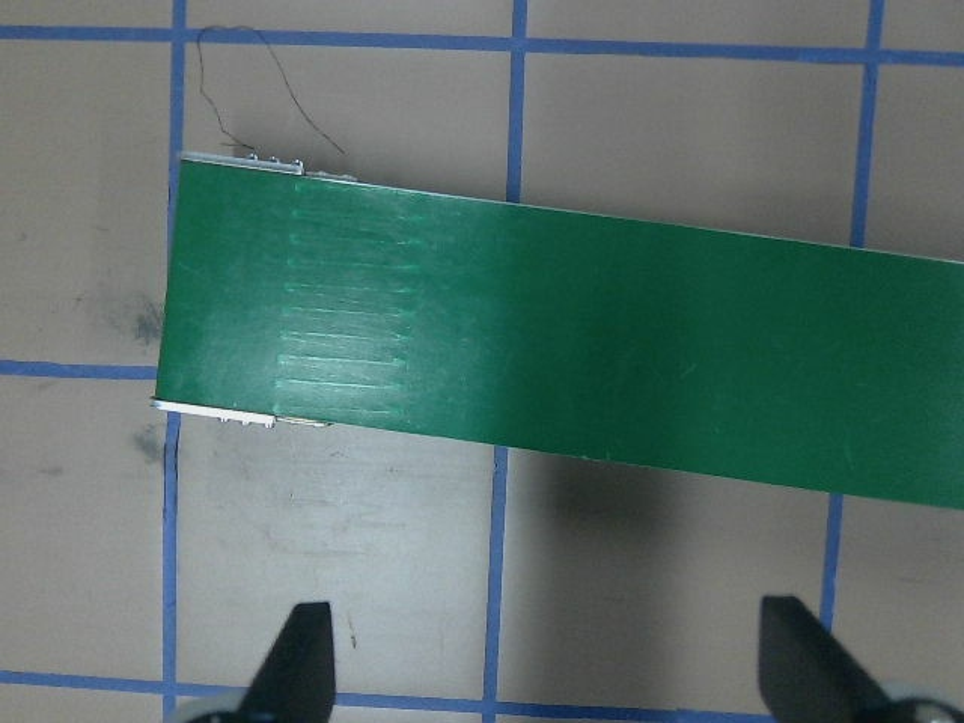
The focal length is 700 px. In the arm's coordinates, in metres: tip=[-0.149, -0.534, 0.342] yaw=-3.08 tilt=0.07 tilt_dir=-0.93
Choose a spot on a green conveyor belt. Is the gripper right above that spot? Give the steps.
Green conveyor belt: at (600, 338)
Where the gripper would land: (522, 434)
Gap right in the image: about 0.048 m
Gap up in the image: about 0.060 m
Image right, in the arm's axes = (cos(yaw), sin(yaw)) = (cos(-3.08), sin(-3.08)) = (-0.998, -0.062)
Image up, in the arm's axes = (-sin(yaw), cos(yaw)) = (0.062, -0.998)
Move = gap right * image right + gap up * image up = 0.048 * (-0.998, -0.062) + 0.060 * (0.062, -0.998) = (-0.044, -0.063) m
Target = tip + move = (-0.149, -0.534) + (-0.044, -0.063) = (-0.193, -0.597) m
Length of the move = sqrt((-0.044)^2 + (-0.063)^2) = 0.077 m
Lined up (within 0.02 m)? 0.077 >= 0.02, so no
